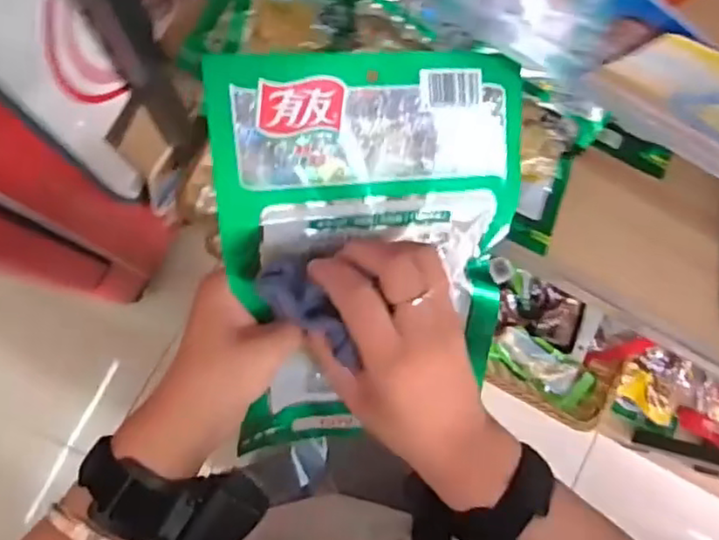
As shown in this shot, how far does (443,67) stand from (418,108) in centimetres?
3.1

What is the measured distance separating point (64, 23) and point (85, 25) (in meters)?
0.039

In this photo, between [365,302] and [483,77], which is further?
[483,77]

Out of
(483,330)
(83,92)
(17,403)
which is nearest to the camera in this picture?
(483,330)

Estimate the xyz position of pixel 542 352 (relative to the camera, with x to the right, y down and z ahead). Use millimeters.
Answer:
(263, 118, 948)

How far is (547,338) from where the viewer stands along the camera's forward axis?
0.961 meters

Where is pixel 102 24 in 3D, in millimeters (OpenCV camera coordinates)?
(-244, -233, 630)

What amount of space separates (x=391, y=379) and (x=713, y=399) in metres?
0.863

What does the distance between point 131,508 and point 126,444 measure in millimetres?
32

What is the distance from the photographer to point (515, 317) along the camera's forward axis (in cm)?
96.5

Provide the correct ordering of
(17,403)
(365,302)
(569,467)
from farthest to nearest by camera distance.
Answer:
(17,403) → (569,467) → (365,302)

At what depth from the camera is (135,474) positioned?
0.347 m

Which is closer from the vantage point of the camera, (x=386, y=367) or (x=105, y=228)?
(x=386, y=367)

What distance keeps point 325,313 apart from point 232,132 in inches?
4.26

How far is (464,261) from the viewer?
0.418 meters

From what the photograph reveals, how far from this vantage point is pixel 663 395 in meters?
0.969

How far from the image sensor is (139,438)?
0.356 m

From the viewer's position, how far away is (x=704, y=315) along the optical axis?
0.679 metres

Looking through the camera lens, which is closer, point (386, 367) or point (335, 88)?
point (386, 367)

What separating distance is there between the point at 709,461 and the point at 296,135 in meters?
1.144

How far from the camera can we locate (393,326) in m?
0.333

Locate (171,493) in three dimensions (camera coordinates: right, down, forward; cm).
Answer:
(-10.1, 12.0, 36.1)

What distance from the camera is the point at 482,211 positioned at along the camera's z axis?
0.404 metres
